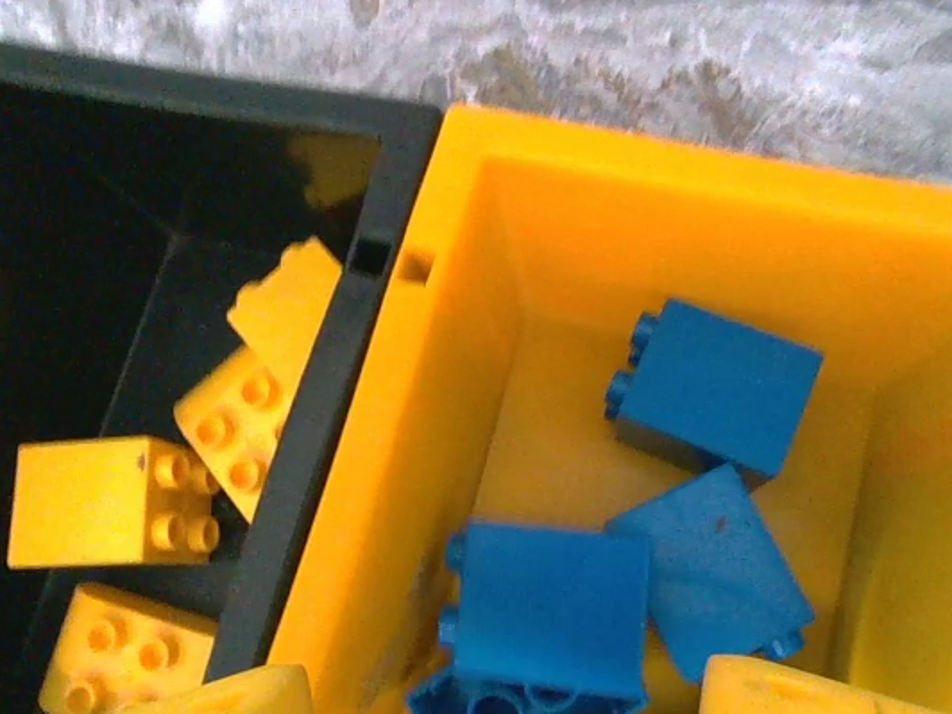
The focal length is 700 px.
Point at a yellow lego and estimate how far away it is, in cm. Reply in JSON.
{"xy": [97, 500], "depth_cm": 17.8}
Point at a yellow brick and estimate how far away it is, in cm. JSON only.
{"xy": [233, 412], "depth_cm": 19.0}
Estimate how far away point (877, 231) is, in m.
0.124
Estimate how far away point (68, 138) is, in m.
0.172
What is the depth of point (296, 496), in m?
0.124
